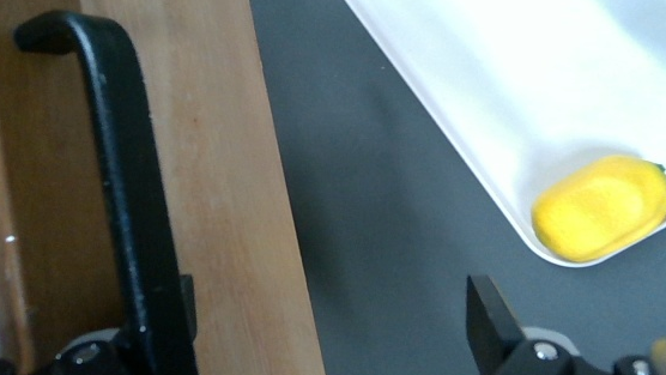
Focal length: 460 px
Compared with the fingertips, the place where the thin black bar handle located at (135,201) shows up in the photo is higher.
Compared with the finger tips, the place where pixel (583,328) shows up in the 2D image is lower.
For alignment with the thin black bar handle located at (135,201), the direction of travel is left.
